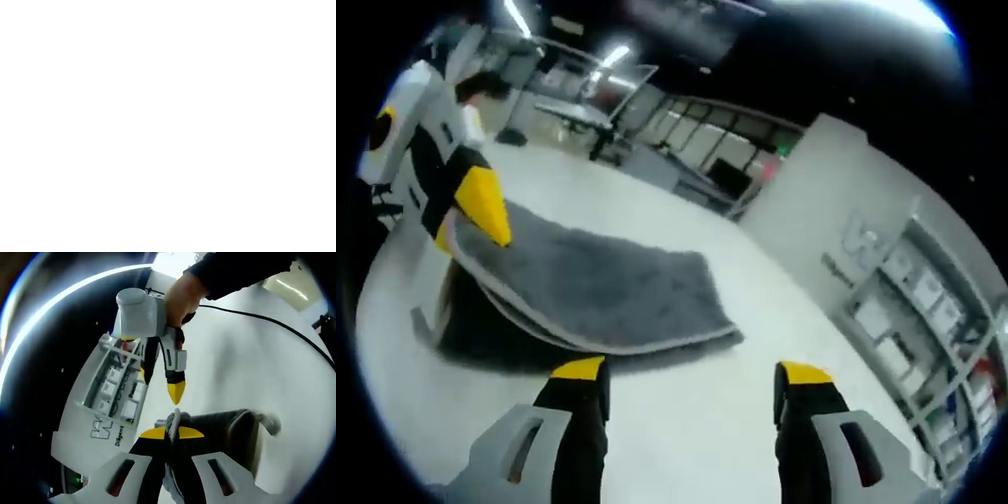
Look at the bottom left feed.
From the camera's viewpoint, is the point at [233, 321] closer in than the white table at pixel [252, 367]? no
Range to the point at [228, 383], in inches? ~6.8in
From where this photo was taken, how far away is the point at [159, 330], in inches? ~5.9in
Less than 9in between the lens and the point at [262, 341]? yes
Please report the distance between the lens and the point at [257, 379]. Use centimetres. ~11.8cm
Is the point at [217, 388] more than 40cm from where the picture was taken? no
